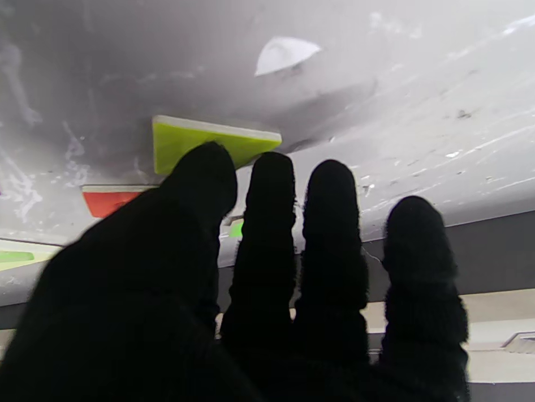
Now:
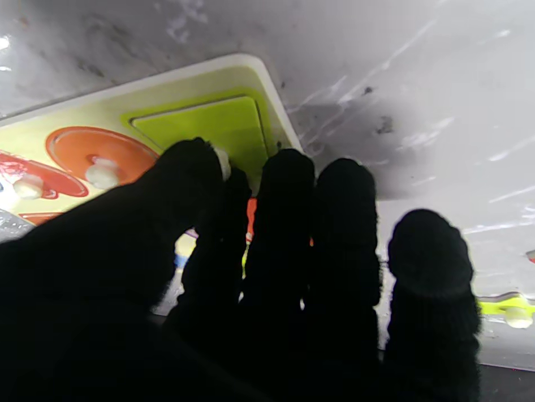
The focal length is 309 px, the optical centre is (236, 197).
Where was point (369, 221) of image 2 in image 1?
on the gripper
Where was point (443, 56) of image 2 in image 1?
out of view
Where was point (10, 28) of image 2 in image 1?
out of view
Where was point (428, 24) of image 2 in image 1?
out of view
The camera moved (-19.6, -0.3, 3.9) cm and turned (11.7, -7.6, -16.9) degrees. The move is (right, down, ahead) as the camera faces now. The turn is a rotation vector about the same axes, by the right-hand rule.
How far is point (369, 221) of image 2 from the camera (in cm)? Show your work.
Same point in image 1: it moves with the camera, so can't triangulate
Depth ≈ 9.5 cm
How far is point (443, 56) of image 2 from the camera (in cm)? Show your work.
Same point in image 1: out of view, so can't triangulate
Depth ≈ 7.3 cm
